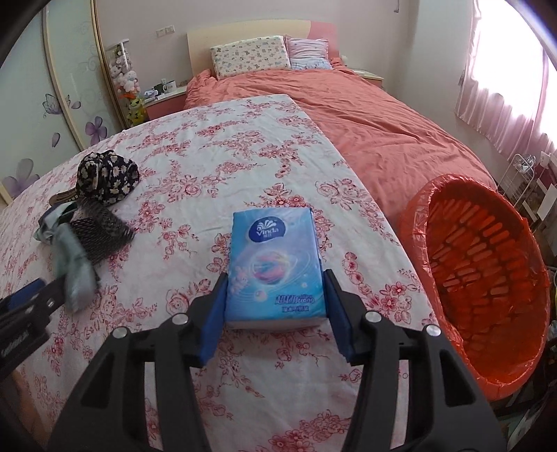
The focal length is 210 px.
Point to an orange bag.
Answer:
[487,278]

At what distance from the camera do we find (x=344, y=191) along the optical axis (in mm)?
174

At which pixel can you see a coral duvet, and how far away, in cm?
(366, 118), 86.4 cm

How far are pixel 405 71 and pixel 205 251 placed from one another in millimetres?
3237

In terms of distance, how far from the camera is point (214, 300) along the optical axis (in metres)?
0.09

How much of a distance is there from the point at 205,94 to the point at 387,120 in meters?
1.09

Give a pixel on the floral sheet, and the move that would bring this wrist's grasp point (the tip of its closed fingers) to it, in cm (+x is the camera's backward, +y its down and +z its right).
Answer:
[209, 167], offset (-7.2, -9.7, -6.9)

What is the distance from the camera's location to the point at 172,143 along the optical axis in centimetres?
24.1

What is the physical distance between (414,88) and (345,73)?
4.208 ft

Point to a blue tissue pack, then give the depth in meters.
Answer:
(275, 243), 0.117 meters

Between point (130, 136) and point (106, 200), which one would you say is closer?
point (106, 200)

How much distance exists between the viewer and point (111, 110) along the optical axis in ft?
4.54

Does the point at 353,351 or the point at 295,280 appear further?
the point at 295,280

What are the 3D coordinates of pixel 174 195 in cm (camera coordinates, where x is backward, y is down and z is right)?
(-17.8, -2.9, -9.3)

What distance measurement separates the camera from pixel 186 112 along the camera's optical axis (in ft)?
1.03

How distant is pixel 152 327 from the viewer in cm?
10.6

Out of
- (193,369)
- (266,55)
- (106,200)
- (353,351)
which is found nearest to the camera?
(353,351)

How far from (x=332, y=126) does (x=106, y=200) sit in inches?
32.89

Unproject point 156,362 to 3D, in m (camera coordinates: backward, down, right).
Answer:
(-0.049, 0.043, -0.038)

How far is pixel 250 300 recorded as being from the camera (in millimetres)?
99

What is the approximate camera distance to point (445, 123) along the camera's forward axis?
5.578ft
